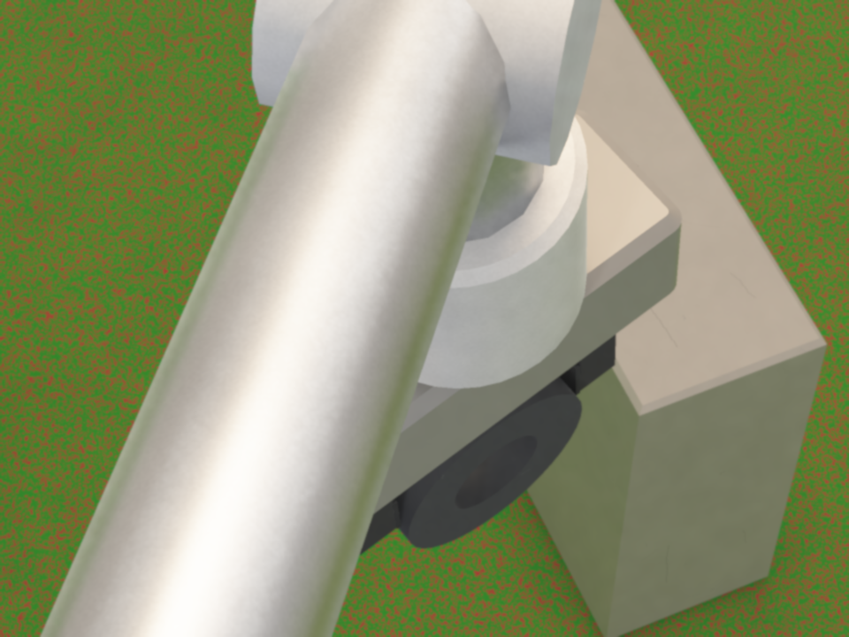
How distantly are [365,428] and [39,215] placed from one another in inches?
64.55

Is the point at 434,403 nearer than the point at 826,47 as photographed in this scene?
Yes

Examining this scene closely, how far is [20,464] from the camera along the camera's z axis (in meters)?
1.92

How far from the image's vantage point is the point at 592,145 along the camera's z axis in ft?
2.23

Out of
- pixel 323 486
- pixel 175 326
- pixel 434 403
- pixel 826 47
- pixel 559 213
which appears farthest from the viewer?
pixel 826 47

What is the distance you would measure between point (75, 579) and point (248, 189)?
96mm

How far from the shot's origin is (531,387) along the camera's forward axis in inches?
27.14

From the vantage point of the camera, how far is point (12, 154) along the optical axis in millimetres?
2085

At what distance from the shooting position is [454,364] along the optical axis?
0.64m

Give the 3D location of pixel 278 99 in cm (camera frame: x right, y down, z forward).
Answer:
(-2.9, -4.4, 50.5)

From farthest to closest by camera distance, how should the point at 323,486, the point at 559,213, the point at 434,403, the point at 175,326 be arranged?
the point at 175,326 > the point at 434,403 > the point at 559,213 > the point at 323,486

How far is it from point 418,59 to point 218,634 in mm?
144

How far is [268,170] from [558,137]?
0.09 m

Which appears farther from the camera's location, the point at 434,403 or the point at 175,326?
the point at 175,326

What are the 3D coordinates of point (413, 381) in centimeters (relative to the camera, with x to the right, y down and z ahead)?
(-0.2, 1.2, 46.4)

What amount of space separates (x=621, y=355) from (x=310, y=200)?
1.14m

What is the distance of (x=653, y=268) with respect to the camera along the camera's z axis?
2.240 feet

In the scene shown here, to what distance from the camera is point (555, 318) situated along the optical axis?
25.05 inches

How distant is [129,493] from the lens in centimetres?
42.3

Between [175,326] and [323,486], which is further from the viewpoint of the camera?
[175,326]

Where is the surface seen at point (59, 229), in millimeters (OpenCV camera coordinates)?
(-295, -72, 2043)

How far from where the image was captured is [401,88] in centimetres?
49.1

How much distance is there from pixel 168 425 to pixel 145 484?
0.01 m
